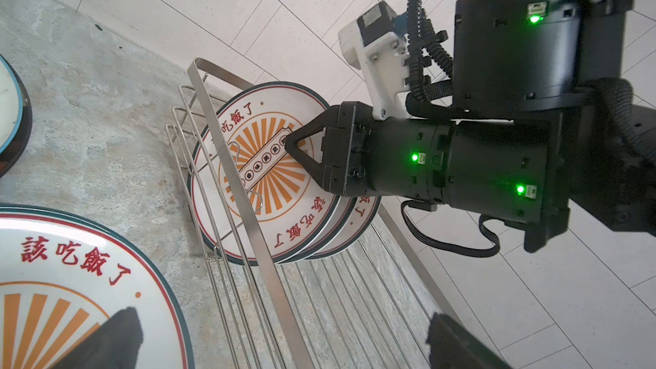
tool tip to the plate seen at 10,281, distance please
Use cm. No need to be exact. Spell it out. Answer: Nineteen centimetres.
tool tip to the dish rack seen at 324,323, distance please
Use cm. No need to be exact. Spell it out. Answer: Thirty-three centimetres.
